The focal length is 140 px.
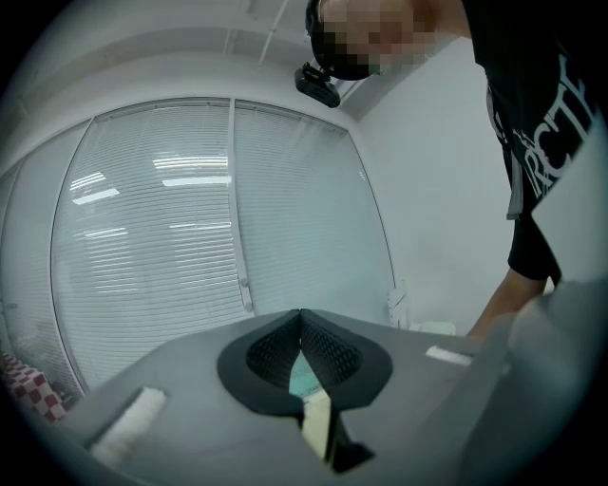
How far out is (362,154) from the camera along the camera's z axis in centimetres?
117.9

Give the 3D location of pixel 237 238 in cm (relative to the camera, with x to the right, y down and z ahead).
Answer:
(-28.2, -2.0, 58.2)

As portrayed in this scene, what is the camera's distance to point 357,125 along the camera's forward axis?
1.292 meters

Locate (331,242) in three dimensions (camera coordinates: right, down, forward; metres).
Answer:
(0.159, -0.004, 0.824)

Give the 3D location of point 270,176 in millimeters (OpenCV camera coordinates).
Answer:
(-179, -360, 712)

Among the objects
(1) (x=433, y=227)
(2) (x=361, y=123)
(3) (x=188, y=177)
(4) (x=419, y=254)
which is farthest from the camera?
(2) (x=361, y=123)

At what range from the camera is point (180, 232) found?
1.549 feet

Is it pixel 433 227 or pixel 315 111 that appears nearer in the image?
pixel 433 227

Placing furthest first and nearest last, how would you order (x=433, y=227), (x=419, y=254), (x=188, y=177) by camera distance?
(x=419, y=254), (x=433, y=227), (x=188, y=177)

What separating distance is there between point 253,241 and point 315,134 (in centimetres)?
95.9

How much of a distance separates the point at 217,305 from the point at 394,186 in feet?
4.852

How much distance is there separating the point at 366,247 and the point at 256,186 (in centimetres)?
80.8

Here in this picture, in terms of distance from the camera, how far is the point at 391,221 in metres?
1.152

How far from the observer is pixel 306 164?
2.765 feet

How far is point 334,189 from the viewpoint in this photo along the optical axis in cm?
91.9

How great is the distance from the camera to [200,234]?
512 millimetres

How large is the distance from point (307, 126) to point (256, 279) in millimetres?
1133

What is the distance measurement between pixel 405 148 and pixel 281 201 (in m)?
1.167

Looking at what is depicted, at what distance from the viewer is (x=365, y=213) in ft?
3.382

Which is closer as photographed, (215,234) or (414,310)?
(215,234)

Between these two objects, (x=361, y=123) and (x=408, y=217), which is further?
(x=361, y=123)

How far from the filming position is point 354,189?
1023 millimetres

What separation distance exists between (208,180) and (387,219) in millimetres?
1294
